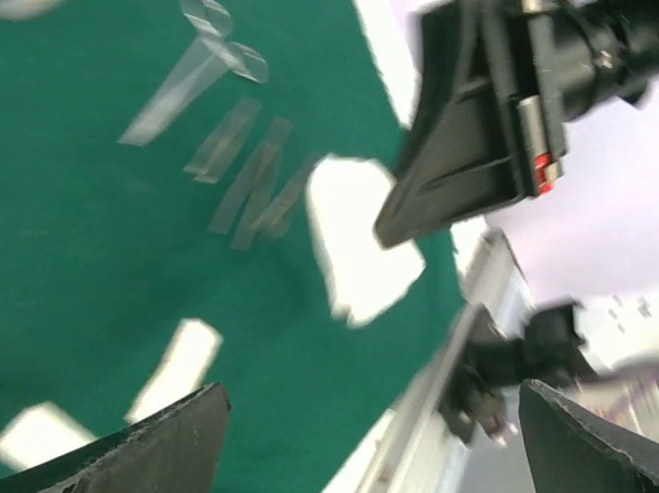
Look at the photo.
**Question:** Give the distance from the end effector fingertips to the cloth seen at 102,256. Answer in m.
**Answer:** About 0.206 metres.

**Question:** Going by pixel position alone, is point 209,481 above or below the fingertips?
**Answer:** Below.

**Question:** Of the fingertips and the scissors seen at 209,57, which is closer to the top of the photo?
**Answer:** The scissors seen at 209,57.

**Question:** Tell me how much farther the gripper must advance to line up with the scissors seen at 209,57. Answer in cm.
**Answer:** About 30.6 centimetres.

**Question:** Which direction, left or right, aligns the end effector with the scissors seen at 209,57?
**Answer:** Left.

